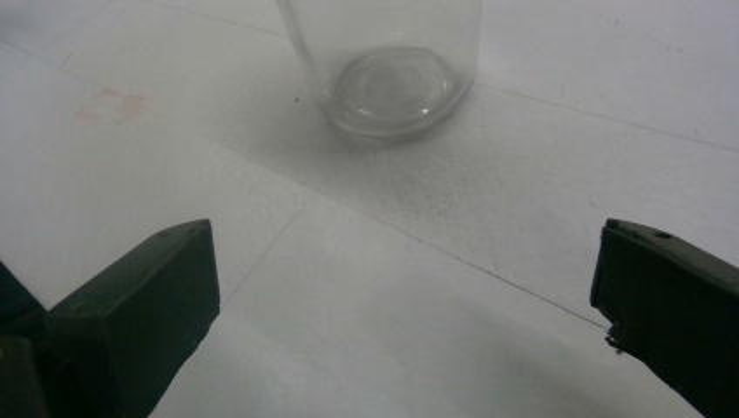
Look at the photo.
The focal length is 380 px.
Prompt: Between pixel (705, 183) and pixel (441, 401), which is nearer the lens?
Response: Pixel (441, 401)

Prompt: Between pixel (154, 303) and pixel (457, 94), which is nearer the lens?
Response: Pixel (154, 303)

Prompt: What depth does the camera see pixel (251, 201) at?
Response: 180 millimetres

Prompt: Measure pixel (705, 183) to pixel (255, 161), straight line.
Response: 194 millimetres

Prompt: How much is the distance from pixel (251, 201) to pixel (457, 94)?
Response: 115 millimetres

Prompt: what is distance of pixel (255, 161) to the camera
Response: 194 millimetres

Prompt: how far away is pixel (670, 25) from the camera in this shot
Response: 194 millimetres

